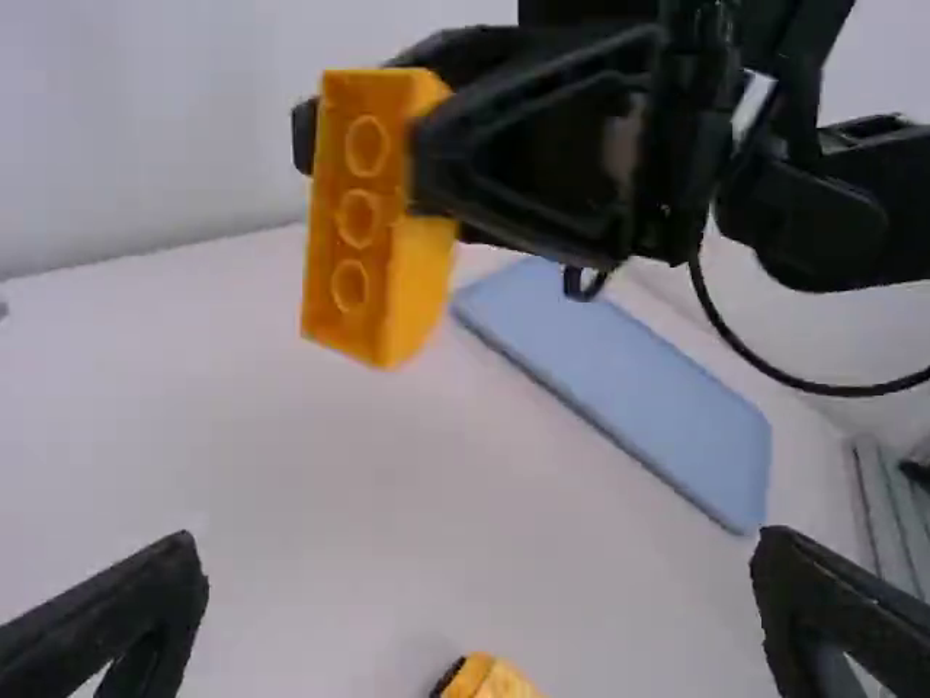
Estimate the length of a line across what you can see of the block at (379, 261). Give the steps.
Physical size ≈ 6.0 cm
Edges: (371, 366), (395, 69)
Apparent size = √((395 − 371)² + (366 − 69)²) = 298 px
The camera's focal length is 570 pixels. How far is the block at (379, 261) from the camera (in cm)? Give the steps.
Distance = focal length × physical size ÷ apparent size = 570 × 6.0 ÷ 298 = 11.5 cm
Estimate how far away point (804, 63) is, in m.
0.210
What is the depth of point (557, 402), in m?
0.560
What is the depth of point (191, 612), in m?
0.090
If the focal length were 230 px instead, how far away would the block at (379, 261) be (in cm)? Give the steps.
Distance = focal length × physical size ÷ apparent size = 230 × 6.0 ÷ 298 = 4.6 cm
